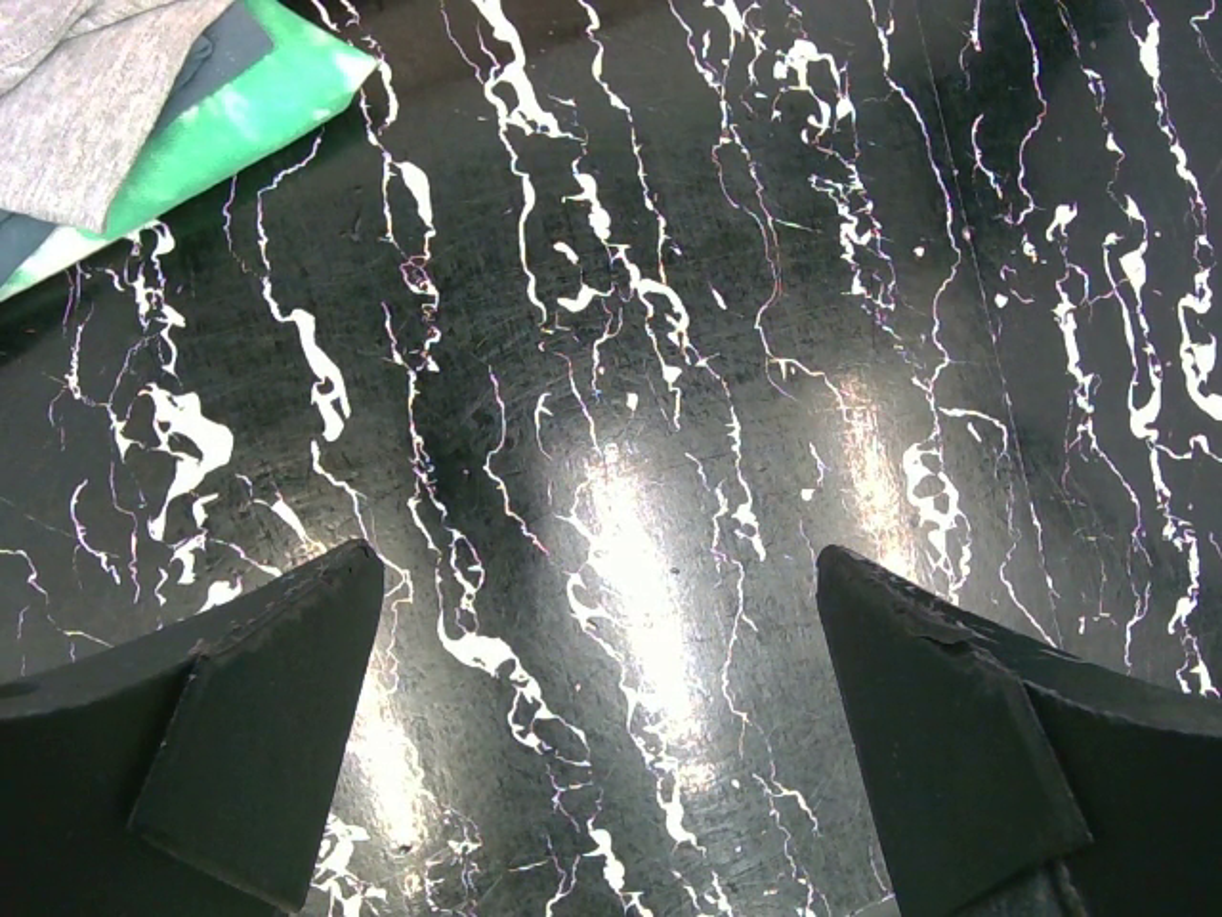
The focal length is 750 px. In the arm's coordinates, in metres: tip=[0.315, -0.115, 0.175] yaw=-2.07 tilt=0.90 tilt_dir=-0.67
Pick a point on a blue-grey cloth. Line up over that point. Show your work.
Blue-grey cloth: pixel (235, 42)
Going straight down, the gripper lands at: (523, 519)
Offset right in the image ~ -0.105 m
Offset up in the image ~ 0.166 m
Image right, in the arm's axes = (cos(yaw), sin(yaw)) = (cos(-2.07), sin(-2.07)) = (-0.479, -0.878)
Image up, in the arm's axes = (-sin(yaw), cos(yaw)) = (0.878, -0.479)
Move = offset right * image right + offset up * image up = -0.105 * (-0.479, -0.878) + 0.166 * (0.878, -0.479) = (0.196, 0.013) m
New position = tip + move = (0.315, -0.115) + (0.196, 0.013) = (0.511, -0.102) m
Length of the move = sqrt(0.196**2 + 0.013**2) = 0.196 m
Lined up before moving (within 0.02 m)? 0.196 >= 0.02, so no
